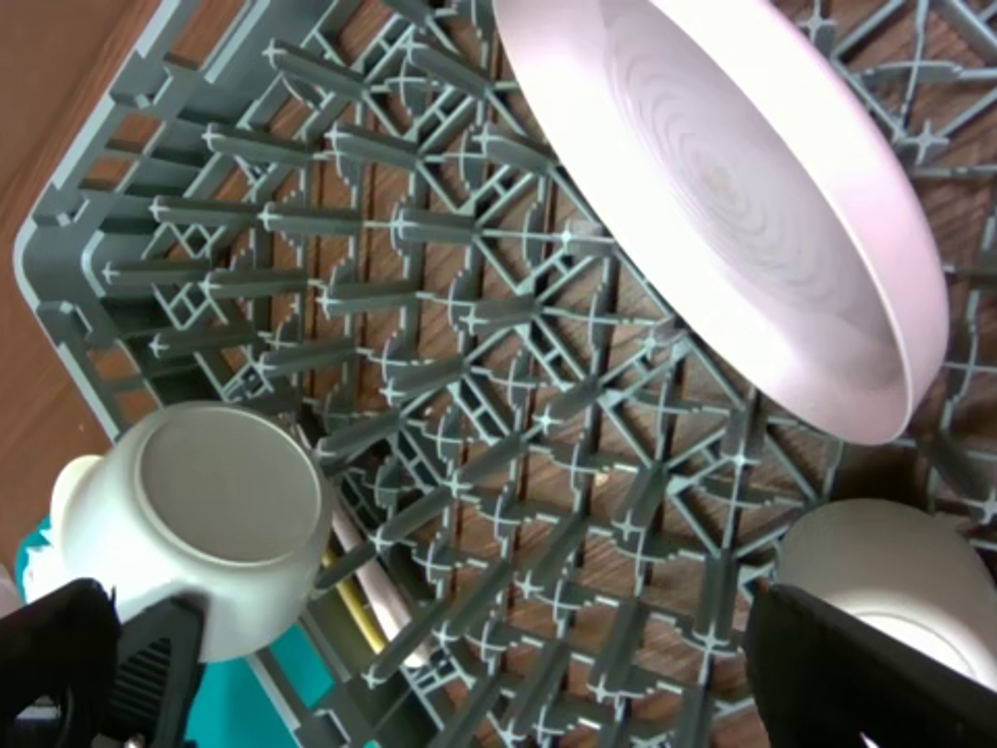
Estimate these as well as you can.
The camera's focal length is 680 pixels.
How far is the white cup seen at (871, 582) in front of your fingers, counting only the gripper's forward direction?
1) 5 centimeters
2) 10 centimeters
2
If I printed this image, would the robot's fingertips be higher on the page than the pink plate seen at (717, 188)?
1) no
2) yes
1
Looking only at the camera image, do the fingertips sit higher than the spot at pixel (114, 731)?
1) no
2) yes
2
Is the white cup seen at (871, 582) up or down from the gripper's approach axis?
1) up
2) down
2
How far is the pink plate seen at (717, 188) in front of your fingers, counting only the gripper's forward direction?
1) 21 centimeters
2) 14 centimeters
1
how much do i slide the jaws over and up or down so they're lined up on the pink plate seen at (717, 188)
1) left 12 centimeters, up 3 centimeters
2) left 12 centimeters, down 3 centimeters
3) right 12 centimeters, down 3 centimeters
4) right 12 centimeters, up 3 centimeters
4
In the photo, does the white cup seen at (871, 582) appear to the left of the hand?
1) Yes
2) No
2
